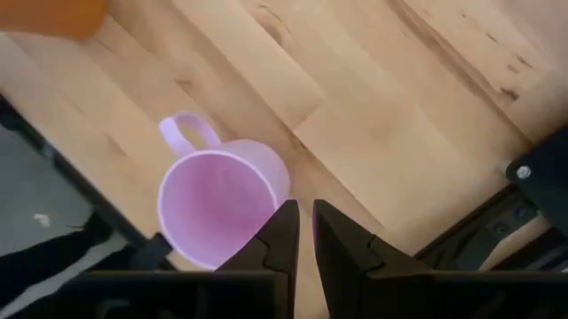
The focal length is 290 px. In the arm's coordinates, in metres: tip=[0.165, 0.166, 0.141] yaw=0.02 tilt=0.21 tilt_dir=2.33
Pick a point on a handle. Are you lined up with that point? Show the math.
Handle: pixel (188, 119)
Going straight down, the gripper lands at: (318, 147)
Offset right in the image: about -0.121 m
Offset up in the image: about 0.024 m
Image right, in the arm's axes = (cos(yaw), sin(yaw)) = (cos(0.02), sin(0.02)) = (1.000, 0.020)
Image up, in the arm's axes = (-sin(yaw), cos(yaw)) = (-0.020, 1.000)
Move = offset right * image right + offset up * image up = -0.121 * (1.000, 0.020) + 0.024 * (-0.020, 1.000) = (-0.121, 0.022) m
New position = tip + move = (0.165, 0.166) + (-0.121, 0.022) = (0.044, 0.188) m
Length of the move = sqrt((-0.121)^2 + 0.022^2) = 0.123 m
Lined up (within 0.02 m)? 0.123 >= 0.02, so no
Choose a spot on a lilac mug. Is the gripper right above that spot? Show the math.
Lilac mug: pixel (225, 182)
Going straight down, the gripper lands at: (318, 147)
Offset right in the image: about -0.086 m
Offset up in the image: about -0.035 m
Image right, in the arm's axes = (cos(yaw), sin(yaw)) = (cos(0.02), sin(0.02)) = (1.000, 0.020)
Image up, in the arm's axes = (-sin(yaw), cos(yaw)) = (-0.020, 1.000)
Move = offset right * image right + offset up * image up = -0.086 * (1.000, 0.020) + (-0.035) * (-0.020, 1.000) = (-0.085, -0.037) m
New position = tip + move = (0.165, 0.166) + (-0.085, -0.037) = (0.080, 0.129) m
Length of the move = sqrt((-0.085)^2 + (-0.037)^2) = 0.093 m
Lined up (within 0.02 m)? 0.093 >= 0.02, so no
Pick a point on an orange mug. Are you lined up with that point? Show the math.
Orange mug: pixel (64, 18)
Going straight down, the gripper lands at: (318, 147)
Offset right in the image: about -0.209 m
Offset up in the image: about 0.108 m
Image right, in the arm's axes = (cos(yaw), sin(yaw)) = (cos(0.02), sin(0.02)) = (1.000, 0.020)
Image up, in the arm's axes = (-sin(yaw), cos(yaw)) = (-0.020, 1.000)
Move = offset right * image right + offset up * image up = -0.209 * (1.000, 0.020) + 0.108 * (-0.020, 1.000) = (-0.211, 0.104) m
New position = tip + move = (0.165, 0.166) + (-0.211, 0.104) = (-0.046, 0.270) m
Length of the move = sqrt((-0.211)^2 + 0.104^2) = 0.235 m
Lined up (within 0.02 m)? 0.235 >= 0.02, so no
